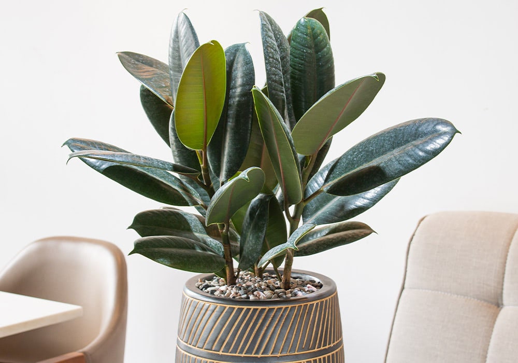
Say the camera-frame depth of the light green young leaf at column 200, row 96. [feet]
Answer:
4.0ft
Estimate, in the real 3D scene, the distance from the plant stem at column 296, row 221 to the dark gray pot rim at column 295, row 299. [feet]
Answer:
0.6ft
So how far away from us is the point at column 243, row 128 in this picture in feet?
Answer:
4.2ft
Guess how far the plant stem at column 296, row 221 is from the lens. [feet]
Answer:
4.4ft
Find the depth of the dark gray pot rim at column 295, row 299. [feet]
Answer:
4.0ft
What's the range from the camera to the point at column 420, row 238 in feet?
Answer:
5.3ft
